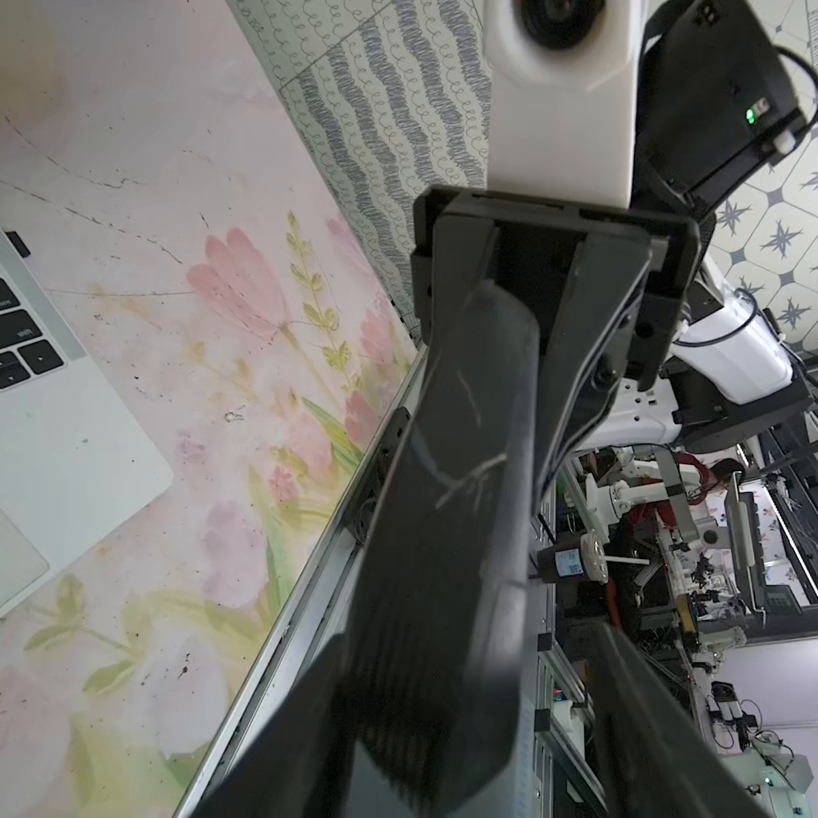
The laptop seen at (63, 440) is positioned to the gripper's left.
To touch the wireless mouse receiver seen at (17, 243), the robot must shift its gripper two hundred seventy-eight millimetres left, forty-one millimetres up and two hundred twenty-six millimetres forward.
The distance from the camera to the laptop seen at (63, 440) is two hundred seventy millimetres.
